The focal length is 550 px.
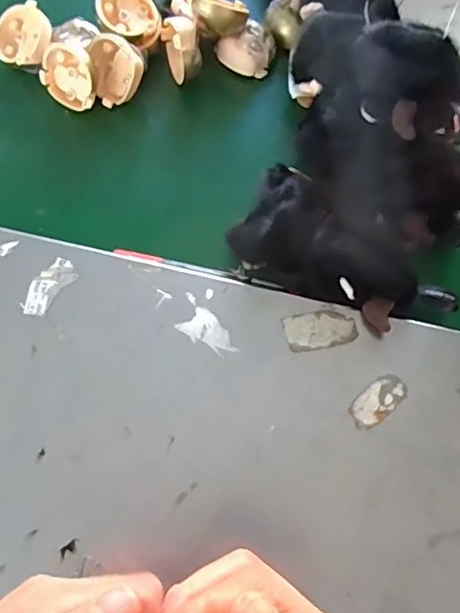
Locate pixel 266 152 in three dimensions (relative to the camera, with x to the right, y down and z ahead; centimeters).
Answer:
(3.0, -12.7, 47.4)

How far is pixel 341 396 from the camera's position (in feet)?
1.191

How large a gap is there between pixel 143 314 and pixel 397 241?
0.193 m

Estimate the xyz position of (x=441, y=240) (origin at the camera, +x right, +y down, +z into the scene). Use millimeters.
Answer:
(156, -47, 413)

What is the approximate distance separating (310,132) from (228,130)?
0.278ft

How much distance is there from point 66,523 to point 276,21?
17.17 inches

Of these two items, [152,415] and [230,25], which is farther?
[230,25]

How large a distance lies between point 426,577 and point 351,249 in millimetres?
215

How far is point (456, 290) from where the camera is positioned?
41.8 cm

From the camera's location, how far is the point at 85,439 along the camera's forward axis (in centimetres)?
35.2

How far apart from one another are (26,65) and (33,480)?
13.45 inches

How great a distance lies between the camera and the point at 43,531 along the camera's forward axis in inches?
13.08

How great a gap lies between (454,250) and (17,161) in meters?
0.352

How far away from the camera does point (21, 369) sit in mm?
370

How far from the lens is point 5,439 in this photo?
35.3 centimetres

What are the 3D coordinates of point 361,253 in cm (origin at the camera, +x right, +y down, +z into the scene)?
(9.1, -3.6, 38.7)

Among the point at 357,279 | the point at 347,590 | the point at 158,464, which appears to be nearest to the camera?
the point at 347,590

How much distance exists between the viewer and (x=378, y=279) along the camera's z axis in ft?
1.264

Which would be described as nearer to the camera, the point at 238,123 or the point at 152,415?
the point at 152,415

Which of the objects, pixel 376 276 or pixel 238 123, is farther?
pixel 238 123

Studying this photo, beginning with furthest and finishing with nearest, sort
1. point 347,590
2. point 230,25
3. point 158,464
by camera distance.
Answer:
point 230,25 > point 158,464 > point 347,590

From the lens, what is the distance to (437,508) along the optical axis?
33.4 centimetres

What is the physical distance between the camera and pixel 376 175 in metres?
0.420
